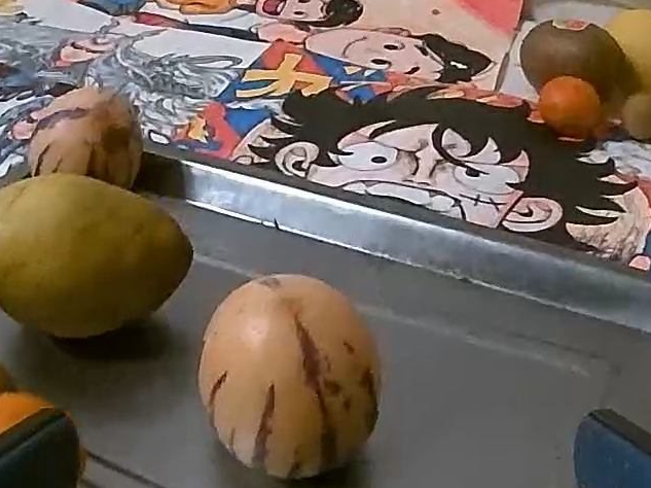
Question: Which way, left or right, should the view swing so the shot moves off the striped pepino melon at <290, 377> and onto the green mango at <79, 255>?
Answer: Left.

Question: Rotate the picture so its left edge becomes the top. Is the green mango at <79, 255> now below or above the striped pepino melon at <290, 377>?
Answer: Above.

